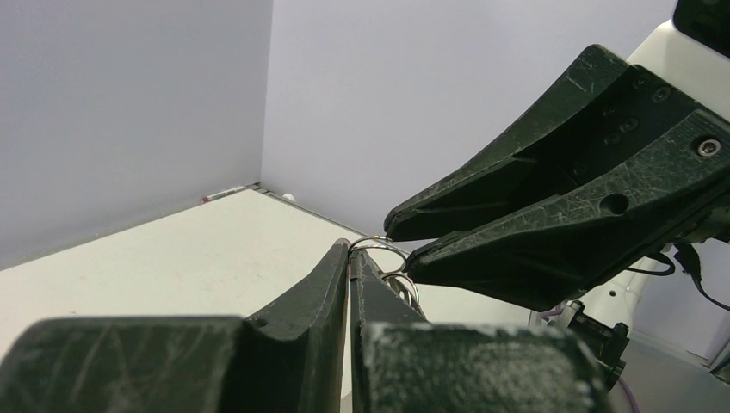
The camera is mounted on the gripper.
> 30 centimeters — is the surface at (610, 178) closer than that to the camera?
[A] Yes
[B] No
[A] Yes
> camera distance: the surface at (278, 57) less than the surface at (81, 70)?
[A] No
[B] Yes
[A] No
> Straight-line distance, the surface at (139, 206) to the surface at (278, 57)?
[A] 66.7 centimeters
[B] 46.8 centimeters
[B] 46.8 centimeters
> The surface at (726, 155) and the surface at (139, 206): how much farther off is the second one?
[A] 33.1 centimeters
[B] 63.0 centimeters
[B] 63.0 centimeters
> Less than 100 centimeters between the lens and the surface at (483, 87)?
[A] No
[B] Yes
[B] Yes
> please estimate depth for the surface at (311, 296)
[A] 6.0 centimeters
[B] 9.1 centimeters
[B] 9.1 centimeters
> How far from the surface at (311, 296) is the surface at (610, 178)?
[A] 12.1 centimeters
[B] 25.2 centimeters
[A] 12.1 centimeters
